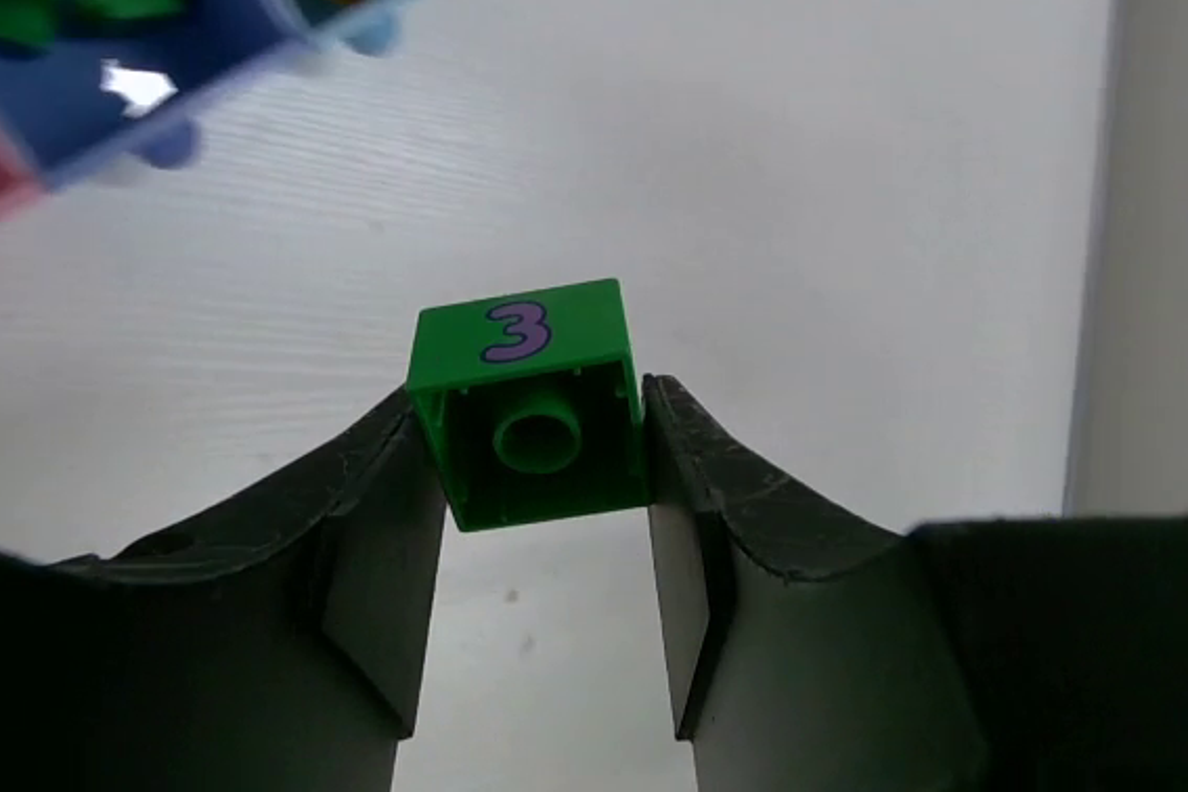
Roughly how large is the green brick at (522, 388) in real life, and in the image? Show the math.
Physical size: about 3.7 cm
Edge pixels: (507, 295), (544, 520)
Apparent size = sqrt((544 - 507)^2 + (520 - 295)^2) = 228 px
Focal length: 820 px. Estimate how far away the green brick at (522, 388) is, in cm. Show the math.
Depth = focal length * physical size / apparent size = 820 * 3.7 / 228 = 13.3 cm
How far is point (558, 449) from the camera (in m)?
0.129
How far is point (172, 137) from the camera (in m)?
0.232
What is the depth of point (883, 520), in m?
0.537
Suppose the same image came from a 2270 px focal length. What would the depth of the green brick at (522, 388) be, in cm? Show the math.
Depth = focal length * physical size / apparent size = 2270 * 3.7 / 228 = 36.8 cm
